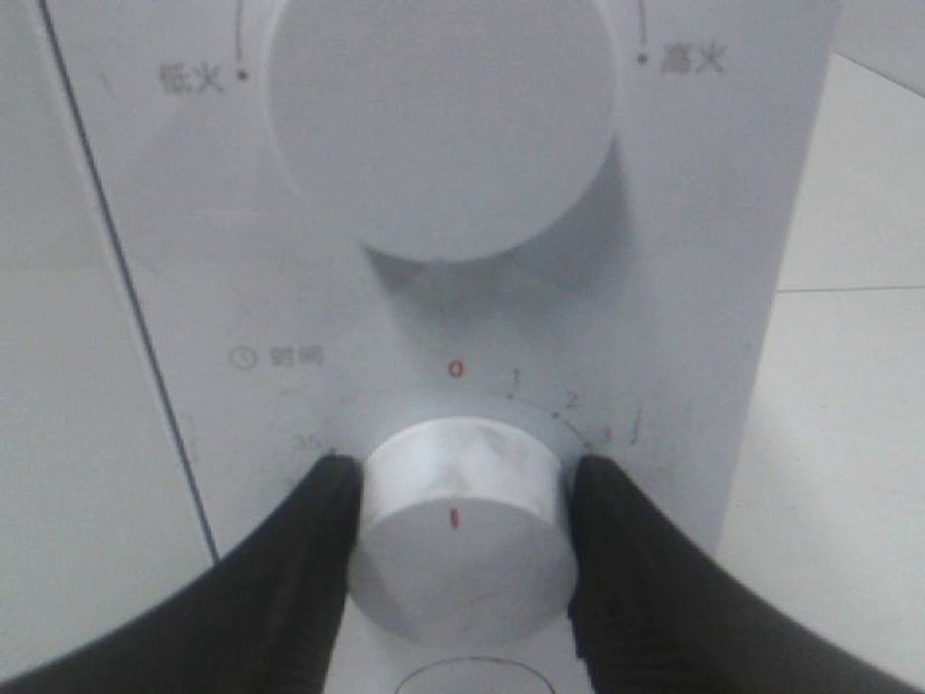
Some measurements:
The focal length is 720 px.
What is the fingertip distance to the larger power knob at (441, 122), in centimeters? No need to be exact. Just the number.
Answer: 7
